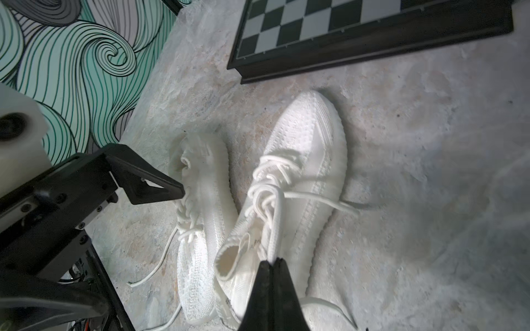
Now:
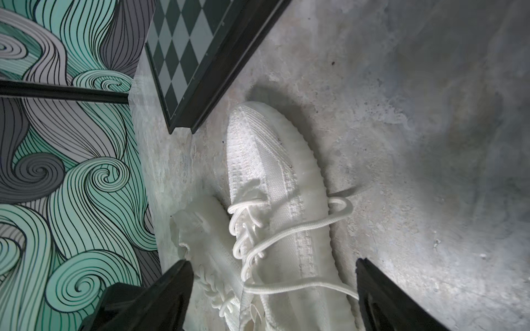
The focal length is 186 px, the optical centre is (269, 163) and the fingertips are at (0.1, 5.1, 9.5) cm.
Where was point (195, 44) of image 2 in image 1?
[305, 25]
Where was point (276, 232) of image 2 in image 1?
[299, 192]
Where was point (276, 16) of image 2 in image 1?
[375, 57]
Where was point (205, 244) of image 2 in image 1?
[200, 174]
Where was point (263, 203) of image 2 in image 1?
[297, 169]
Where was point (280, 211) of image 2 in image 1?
[305, 183]
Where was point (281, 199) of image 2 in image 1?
[312, 176]
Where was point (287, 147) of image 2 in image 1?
[335, 145]
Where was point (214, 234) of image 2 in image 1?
[213, 170]
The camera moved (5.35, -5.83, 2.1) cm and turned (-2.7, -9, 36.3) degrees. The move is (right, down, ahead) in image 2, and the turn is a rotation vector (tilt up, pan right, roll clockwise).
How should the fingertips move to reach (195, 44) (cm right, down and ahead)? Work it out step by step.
Match in image 1: (305, 25)
Lens distortion: small, but non-square pixels can throw off triangulation
Estimated depth ~ 20.6 cm
Right of the camera ~ -8.2 cm
Down from the camera ~ -12.3 cm
Offset = (right, down, depth) - fingertips = (-8.2, -12.3, 20.6) - (0.1, 5.1, 9.5) = (-8.3, -17.4, 11.1) cm
Between the fingers? no
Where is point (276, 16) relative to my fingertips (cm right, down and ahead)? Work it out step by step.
Match in image 1: (375, 57)
Lens distortion: small, but non-square pixels can throw off triangulation
Estimated depth ~ 17.1 cm
Right of the camera ~ 0.6 cm
Down from the camera ~ -12.6 cm
Offset = (right, down, depth) - fingertips = (0.6, -12.6, 17.1) - (0.1, 5.1, 9.5) = (0.5, -17.7, 7.6) cm
Between the fingers? no
